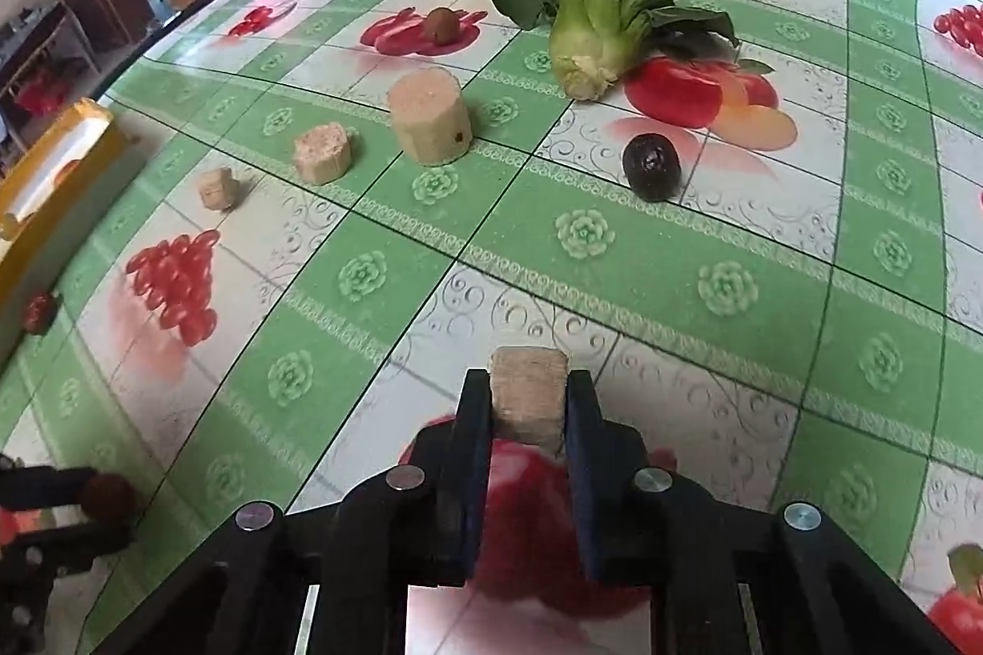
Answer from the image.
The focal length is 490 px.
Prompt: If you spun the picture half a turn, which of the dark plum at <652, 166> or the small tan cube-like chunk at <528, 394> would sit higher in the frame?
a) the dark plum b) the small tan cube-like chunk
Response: b) the small tan cube-like chunk

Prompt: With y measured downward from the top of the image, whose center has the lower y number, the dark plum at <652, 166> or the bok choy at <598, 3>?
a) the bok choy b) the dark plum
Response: a) the bok choy

